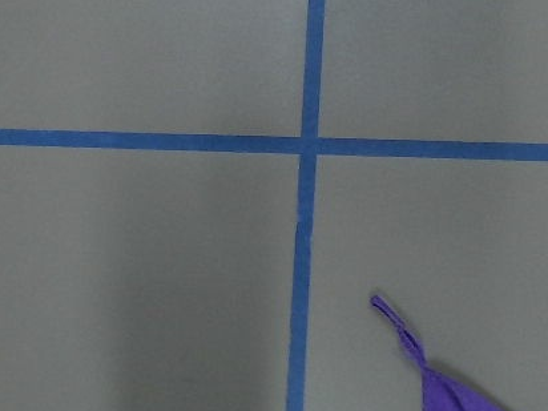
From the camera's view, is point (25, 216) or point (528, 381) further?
point (25, 216)

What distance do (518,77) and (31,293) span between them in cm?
31.0

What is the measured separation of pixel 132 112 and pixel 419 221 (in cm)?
18.1

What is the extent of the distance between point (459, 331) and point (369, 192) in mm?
93

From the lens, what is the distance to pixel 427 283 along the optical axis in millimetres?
347

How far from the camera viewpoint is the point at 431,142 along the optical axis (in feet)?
1.16

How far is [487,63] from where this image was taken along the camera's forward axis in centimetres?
35.2

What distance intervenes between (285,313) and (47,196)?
159 millimetres

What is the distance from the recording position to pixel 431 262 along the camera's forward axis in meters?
0.35

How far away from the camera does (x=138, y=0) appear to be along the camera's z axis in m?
0.37

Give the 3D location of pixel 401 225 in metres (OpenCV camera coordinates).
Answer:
(0.072, 0.011, 0.350)

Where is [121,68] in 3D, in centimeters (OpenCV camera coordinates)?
(-9.2, -8.3, 37.1)

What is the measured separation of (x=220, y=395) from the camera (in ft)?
1.16

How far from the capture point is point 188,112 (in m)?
0.37

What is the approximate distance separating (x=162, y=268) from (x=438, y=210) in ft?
0.53

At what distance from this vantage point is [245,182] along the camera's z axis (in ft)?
1.18

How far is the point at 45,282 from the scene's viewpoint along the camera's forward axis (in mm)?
367

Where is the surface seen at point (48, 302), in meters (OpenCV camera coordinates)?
(-0.134, 0.058, 0.366)

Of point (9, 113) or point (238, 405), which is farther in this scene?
point (9, 113)

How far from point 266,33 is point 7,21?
0.530ft
